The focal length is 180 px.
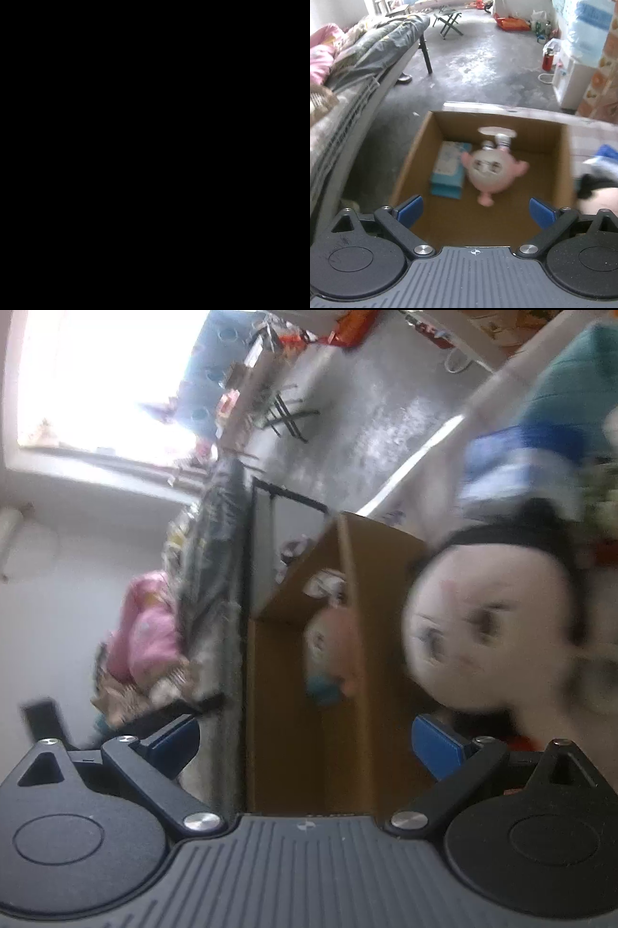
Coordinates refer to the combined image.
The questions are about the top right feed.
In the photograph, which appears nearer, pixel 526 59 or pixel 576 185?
pixel 576 185

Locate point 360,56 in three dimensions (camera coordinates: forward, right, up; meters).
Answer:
(0.557, -0.430, 0.394)

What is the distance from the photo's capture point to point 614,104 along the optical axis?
536 millimetres

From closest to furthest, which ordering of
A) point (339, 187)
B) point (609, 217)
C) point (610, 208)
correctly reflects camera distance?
point (609, 217) → point (610, 208) → point (339, 187)

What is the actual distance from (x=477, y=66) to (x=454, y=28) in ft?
2.675

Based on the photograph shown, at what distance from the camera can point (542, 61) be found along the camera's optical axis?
1246mm

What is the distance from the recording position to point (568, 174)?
244mm

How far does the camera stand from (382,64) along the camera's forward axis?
2.022 feet

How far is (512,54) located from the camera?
1.338m

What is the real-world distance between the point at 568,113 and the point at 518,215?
0.874 meters

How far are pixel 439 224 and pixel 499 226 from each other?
119 millimetres

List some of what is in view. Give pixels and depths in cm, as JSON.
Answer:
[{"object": "light-blue tissue pack", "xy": [449, 166], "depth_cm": 38.3}, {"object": "open cardboard box", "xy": [566, 166], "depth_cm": 25.8}, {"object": "pink plush toy", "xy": [490, 170], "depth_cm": 31.1}]

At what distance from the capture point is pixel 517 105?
1.021 metres

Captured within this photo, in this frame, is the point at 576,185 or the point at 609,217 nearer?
the point at 609,217

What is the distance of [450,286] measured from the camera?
41 millimetres

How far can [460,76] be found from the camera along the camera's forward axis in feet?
4.058

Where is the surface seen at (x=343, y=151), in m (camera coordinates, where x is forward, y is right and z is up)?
(0.583, -0.476, 0.010)

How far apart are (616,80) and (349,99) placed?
0.975 metres
